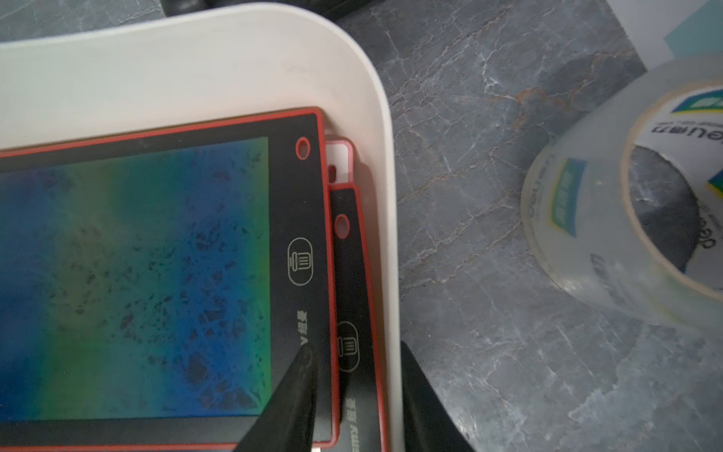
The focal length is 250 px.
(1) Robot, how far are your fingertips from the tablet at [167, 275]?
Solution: 0.098 m
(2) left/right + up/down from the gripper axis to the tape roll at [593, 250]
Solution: right 0.095 m and up 0.032 m
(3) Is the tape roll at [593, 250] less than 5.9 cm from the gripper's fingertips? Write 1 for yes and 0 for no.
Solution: 0
